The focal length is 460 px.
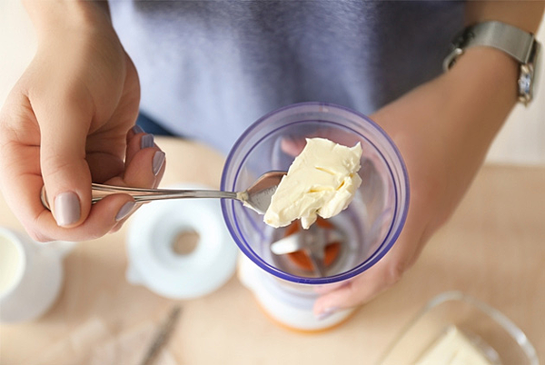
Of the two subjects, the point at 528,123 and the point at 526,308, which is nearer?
the point at 526,308

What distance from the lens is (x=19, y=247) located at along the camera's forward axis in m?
0.49

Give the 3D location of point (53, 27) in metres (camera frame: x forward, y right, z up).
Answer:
(0.33, -0.16, 0.11)

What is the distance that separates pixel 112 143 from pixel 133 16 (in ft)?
0.43

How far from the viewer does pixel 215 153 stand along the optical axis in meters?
0.58

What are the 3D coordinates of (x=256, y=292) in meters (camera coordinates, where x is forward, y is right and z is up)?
(0.52, -0.02, -0.13)

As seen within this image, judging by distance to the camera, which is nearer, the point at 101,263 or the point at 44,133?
the point at 44,133

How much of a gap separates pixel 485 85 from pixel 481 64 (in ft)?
0.07

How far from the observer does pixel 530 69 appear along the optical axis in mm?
452

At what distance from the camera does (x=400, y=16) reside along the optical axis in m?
0.38

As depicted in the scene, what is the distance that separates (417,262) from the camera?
53cm

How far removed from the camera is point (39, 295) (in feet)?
1.67

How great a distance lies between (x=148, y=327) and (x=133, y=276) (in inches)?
2.4

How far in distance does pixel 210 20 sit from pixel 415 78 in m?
0.23

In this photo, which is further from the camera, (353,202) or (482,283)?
(482,283)

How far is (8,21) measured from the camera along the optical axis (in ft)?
1.04

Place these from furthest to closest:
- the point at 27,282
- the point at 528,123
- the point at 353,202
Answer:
the point at 528,123
the point at 27,282
the point at 353,202

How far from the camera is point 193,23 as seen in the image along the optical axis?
1.25ft

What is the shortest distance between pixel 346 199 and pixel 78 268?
38 centimetres

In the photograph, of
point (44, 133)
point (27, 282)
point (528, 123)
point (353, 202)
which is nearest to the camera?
point (44, 133)

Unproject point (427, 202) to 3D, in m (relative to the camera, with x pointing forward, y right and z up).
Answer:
(0.41, 0.14, -0.02)

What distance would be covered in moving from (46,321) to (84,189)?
335mm

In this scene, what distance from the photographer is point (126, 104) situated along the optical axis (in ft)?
1.19
